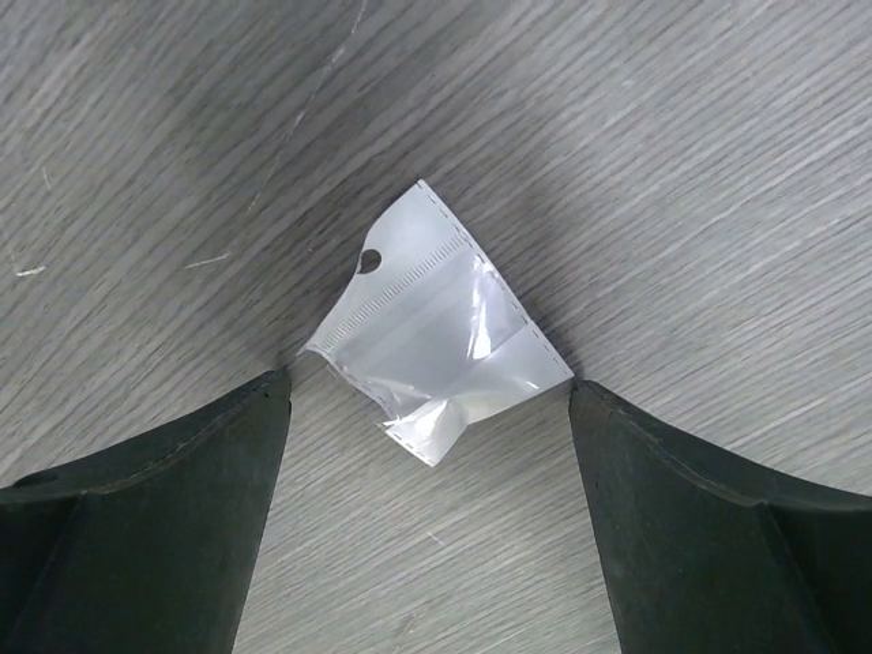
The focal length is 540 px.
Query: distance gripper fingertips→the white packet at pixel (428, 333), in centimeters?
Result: 1.8 centimeters
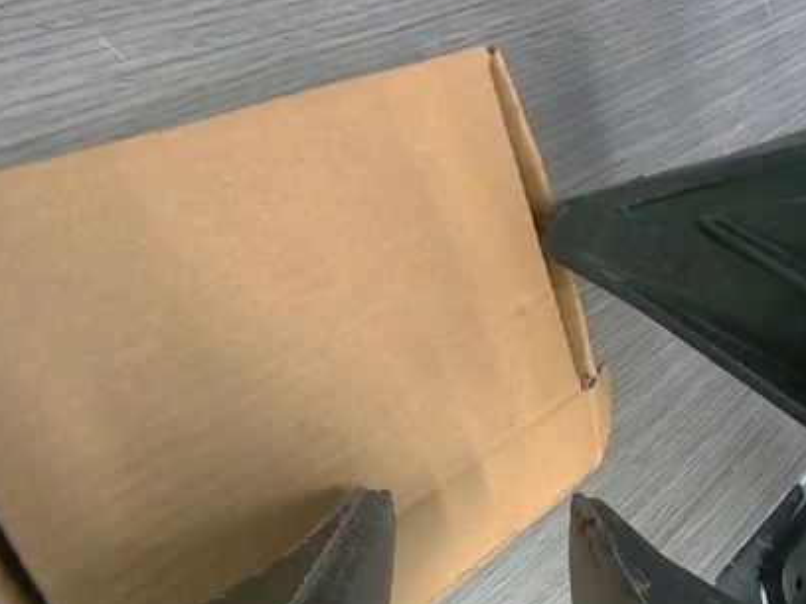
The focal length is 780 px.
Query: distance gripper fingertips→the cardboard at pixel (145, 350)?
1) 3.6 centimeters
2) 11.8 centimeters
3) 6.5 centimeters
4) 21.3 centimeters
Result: 3
